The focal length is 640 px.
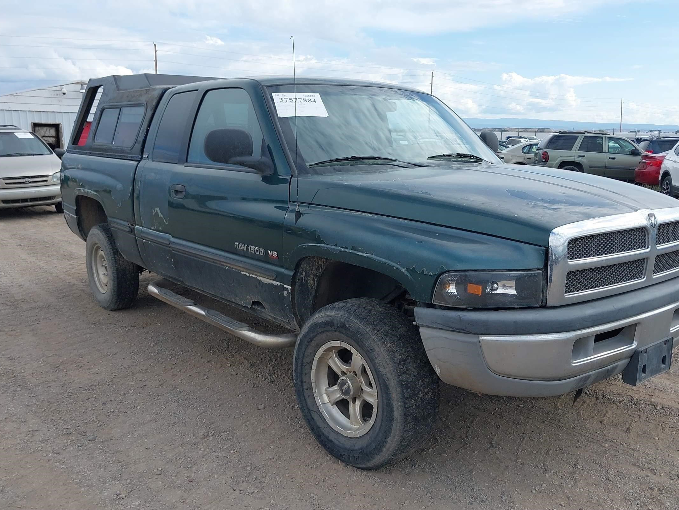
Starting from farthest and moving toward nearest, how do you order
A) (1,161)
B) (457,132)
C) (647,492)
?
(1,161) → (457,132) → (647,492)

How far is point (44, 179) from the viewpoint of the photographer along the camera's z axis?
12514mm

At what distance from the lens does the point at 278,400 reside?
4063mm

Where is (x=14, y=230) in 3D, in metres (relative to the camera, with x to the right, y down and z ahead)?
(-5.65, -0.43, 11.16)

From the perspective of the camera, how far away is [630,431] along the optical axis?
356 cm

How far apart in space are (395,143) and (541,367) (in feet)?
6.03

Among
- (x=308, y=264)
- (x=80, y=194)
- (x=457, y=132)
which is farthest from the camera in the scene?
(x=80, y=194)

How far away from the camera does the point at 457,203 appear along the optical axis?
2940 millimetres

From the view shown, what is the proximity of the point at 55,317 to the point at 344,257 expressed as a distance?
3.80 metres

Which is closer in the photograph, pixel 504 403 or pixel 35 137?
pixel 504 403

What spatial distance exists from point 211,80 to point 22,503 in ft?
9.59

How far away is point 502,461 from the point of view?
3.30 m

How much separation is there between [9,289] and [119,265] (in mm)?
2036

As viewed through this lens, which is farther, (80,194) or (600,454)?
(80,194)

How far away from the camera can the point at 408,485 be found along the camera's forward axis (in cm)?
311

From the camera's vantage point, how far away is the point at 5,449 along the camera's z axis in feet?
11.4

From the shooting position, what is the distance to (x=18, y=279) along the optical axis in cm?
737

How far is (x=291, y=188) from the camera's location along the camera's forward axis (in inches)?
141

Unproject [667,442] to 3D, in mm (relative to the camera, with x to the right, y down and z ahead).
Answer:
(1793, 1020, 3431)

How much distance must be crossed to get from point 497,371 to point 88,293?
5185 mm

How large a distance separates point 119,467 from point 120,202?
2.56m

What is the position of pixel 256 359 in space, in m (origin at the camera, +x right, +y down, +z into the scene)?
(-0.62, 0.78, 4.76)

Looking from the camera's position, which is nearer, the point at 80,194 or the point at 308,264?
the point at 308,264
